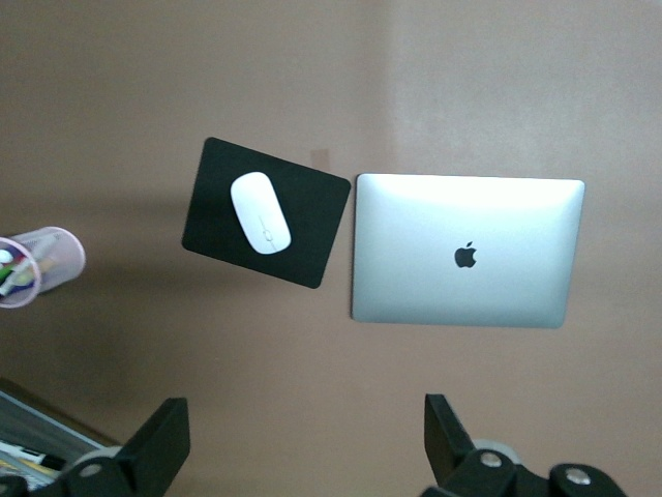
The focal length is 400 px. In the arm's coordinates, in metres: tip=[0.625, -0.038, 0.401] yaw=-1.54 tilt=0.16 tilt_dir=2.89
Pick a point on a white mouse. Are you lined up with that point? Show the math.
White mouse: pixel (256, 204)
Spot straight below the gripper: (339, 228)
Offset right in the image ≈ -0.109 m
Offset up in the image ≈ 0.037 m
Image right, in the arm's axes = (cos(yaw), sin(yaw)) = (cos(-1.54), sin(-1.54)) = (0.031, -1.000)
Image up, in the arm's axes = (-sin(yaw), cos(yaw)) = (1.000, 0.031)
Move = offset right · image right + offset up · image up = -0.109 · (0.031, -1.000) + 0.037 · (1.000, 0.031) = (0.034, 0.110) m
New position = tip + move = (0.625, -0.038) + (0.034, 0.110) = (0.659, 0.072) m
Length of the move = √(0.034² + 0.110²) = 0.115 m
Lined up (within 0.02 m)? 0.115 ≥ 0.02, so no
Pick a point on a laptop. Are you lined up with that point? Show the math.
Laptop: pixel (458, 251)
Spot straight below the gripper: (339, 228)
Offset right in the image ≈ 0.164 m
Offset up in the image ≈ -0.031 m
Image right, in the arm's axes = (cos(yaw), sin(yaw)) = (cos(-1.54), sin(-1.54)) = (0.031, -1.000)
Image up, in the arm's axes = (-sin(yaw), cos(yaw)) = (1.000, 0.031)
Move = offset right · image right + offset up · image up = 0.164 · (0.031, -1.000) + (-0.031) · (1.000, 0.031) = (-0.026, -0.165) m
New position = tip + move = (0.625, -0.038) + (-0.026, -0.165) = (0.599, -0.203) m
Length of the move = √((-0.026)² + (-0.165)²) = 0.167 m
Lined up (within 0.02 m)? 0.167 ≥ 0.02, so no
